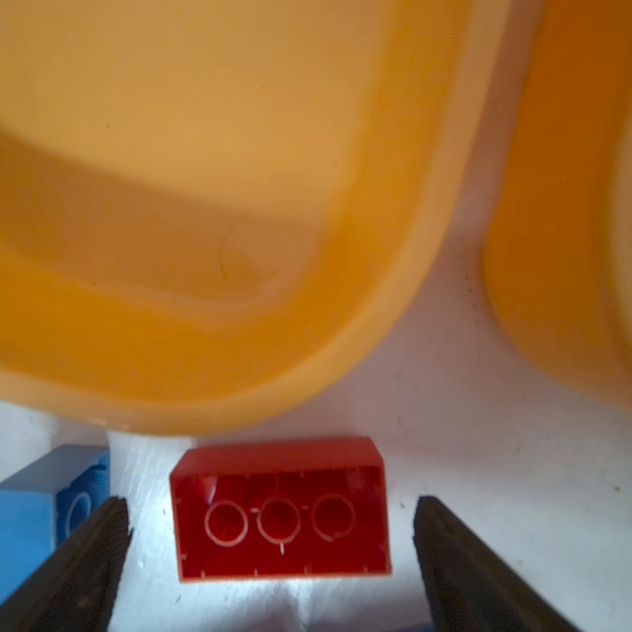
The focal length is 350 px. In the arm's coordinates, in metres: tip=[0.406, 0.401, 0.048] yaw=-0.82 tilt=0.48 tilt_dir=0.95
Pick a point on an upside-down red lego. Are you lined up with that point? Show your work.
Upside-down red lego: at (280, 511)
Going straight down, the gripper lands at: (265, 500)
Offset right in the image ≈ 0.004 m
Offset up in the image ≈ -0.003 m
Image right, in the arm's axes = (cos(yaw), sin(yaw)) = (cos(-0.82), sin(-0.82)) = (0.682, -0.731)
Image up, in the arm's axes = (-sin(yaw), cos(yaw)) = (0.731, 0.682)
Move = offset right * image right + offset up * image up = 0.004 * (0.682, -0.731) + (-0.003) * (0.731, 0.682) = (0.001, -0.005) m
Goal = tip + move = (0.406, 0.401) + (0.001, -0.005) = (0.407, 0.396) m
Length of the move = sqrt(0.001^2 + (-0.005)^2) = 0.005 m
Lined up (within 0.02 m)? 0.005 < 0.02, so yes
